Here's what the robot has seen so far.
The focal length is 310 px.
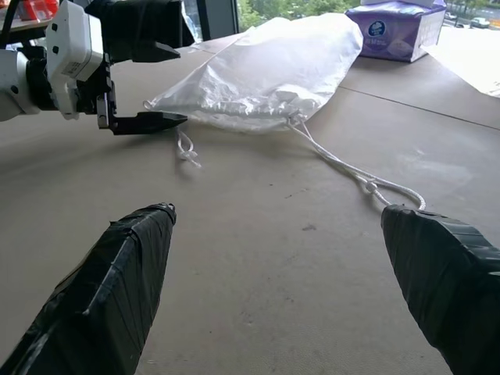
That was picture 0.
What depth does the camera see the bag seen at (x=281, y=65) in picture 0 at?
Approximately 323 millimetres.
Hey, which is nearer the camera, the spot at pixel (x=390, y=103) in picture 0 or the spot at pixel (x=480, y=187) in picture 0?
The spot at pixel (x=480, y=187) in picture 0.
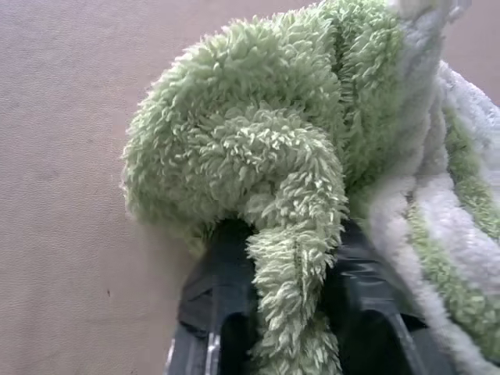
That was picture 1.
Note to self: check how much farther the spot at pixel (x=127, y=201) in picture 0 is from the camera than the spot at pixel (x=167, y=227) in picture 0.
Approximately 133 millimetres.
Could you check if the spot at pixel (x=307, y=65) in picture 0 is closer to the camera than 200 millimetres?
No.
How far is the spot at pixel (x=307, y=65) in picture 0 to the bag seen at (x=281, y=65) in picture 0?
Approximately 27 millimetres.
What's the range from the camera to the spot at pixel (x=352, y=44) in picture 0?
Approximately 362 millimetres.
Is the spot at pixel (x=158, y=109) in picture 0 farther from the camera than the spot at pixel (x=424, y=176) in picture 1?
Yes.
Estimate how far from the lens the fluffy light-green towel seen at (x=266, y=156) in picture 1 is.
Approximately 67 millimetres.
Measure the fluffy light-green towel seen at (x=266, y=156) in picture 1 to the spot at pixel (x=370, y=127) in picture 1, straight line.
Approximately 33 millimetres.
